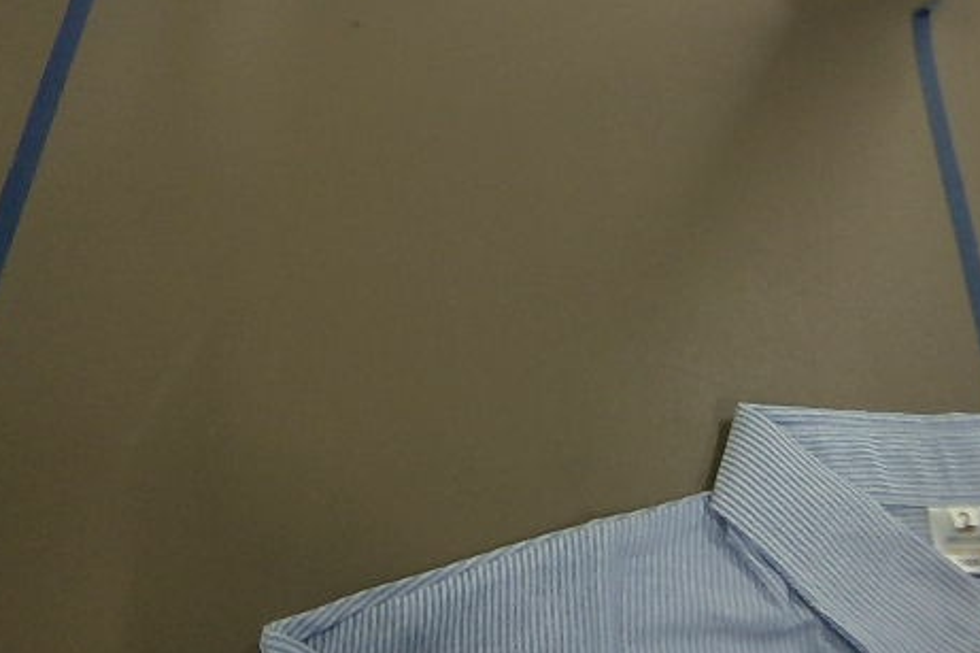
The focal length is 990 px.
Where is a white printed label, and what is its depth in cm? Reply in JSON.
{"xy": [964, 532], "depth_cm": 36.3}
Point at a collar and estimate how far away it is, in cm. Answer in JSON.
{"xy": [808, 479], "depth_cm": 36.4}
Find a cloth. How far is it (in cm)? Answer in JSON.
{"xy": [774, 632], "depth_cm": 33.5}
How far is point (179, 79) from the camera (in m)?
0.418
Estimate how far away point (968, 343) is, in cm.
40.8
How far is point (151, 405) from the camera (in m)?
0.349
